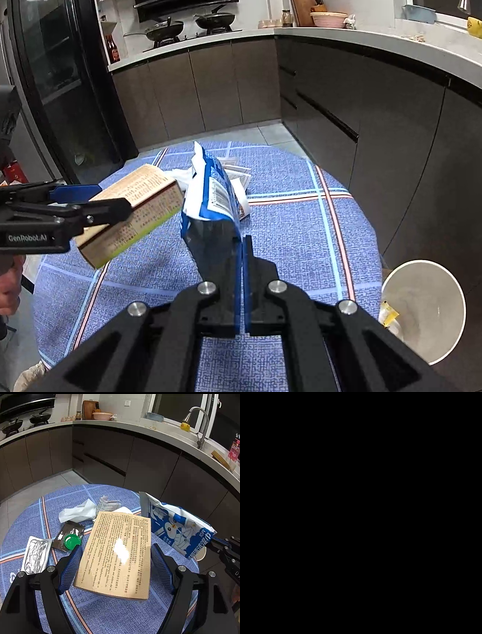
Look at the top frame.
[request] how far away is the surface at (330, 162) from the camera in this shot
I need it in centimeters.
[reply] approx. 108.0 centimeters
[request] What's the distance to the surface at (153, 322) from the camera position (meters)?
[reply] approx. 0.067 meters
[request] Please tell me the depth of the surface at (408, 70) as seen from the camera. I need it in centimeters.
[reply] approx. 39.6 centimeters
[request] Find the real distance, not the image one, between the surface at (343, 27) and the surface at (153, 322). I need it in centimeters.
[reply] approx. 178.0 centimeters
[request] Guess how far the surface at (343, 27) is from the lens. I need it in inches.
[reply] approx. 44.3 inches
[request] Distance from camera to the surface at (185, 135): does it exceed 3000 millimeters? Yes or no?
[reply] no
